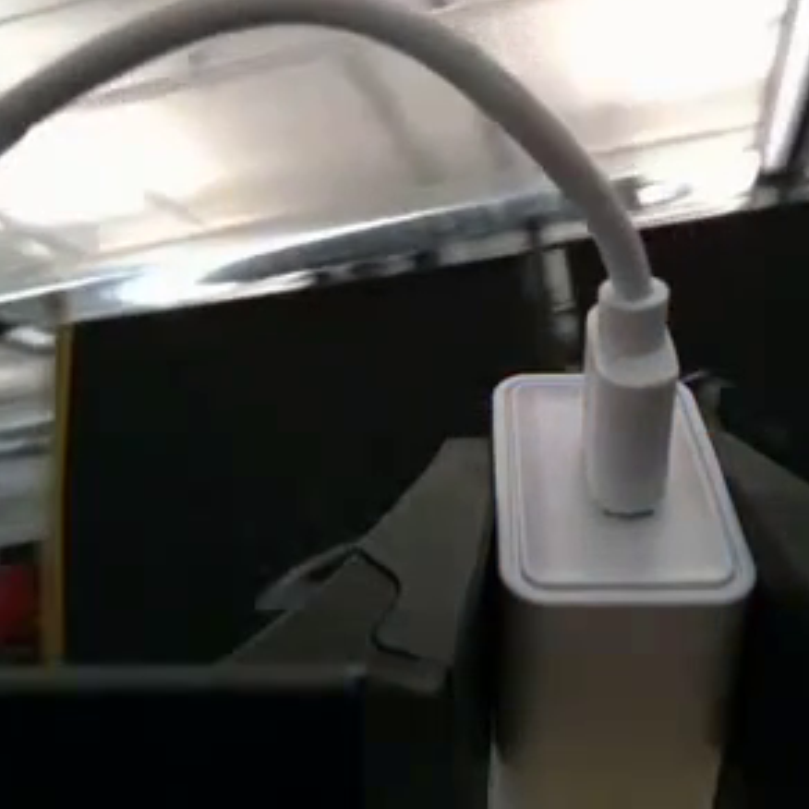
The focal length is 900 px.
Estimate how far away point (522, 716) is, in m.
0.082
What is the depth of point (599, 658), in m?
0.078
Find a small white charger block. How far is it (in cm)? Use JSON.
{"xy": [624, 585], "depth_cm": 7.7}
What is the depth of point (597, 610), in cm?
7.6
